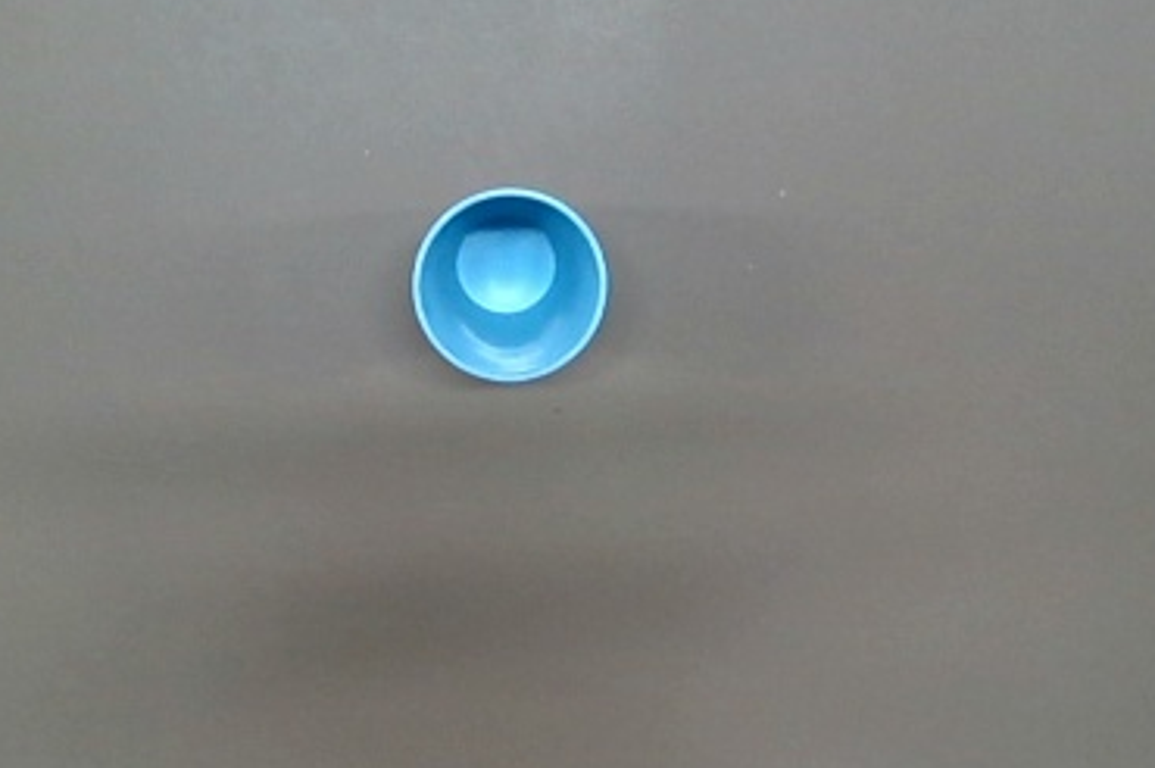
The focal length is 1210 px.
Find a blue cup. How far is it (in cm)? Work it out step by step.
Pixel: (513, 266)
Opposite edges: (413, 285), (607, 285)
Apparent size = 607 − 413 = 194 px
Physical size ≈ 9.0 cm
Distance = focal length × physical size ÷ apparent size = 1210 × 9.0 ÷ 194 = 56.1 cm
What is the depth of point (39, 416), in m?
0.569
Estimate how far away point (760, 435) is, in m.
0.593
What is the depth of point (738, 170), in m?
0.570
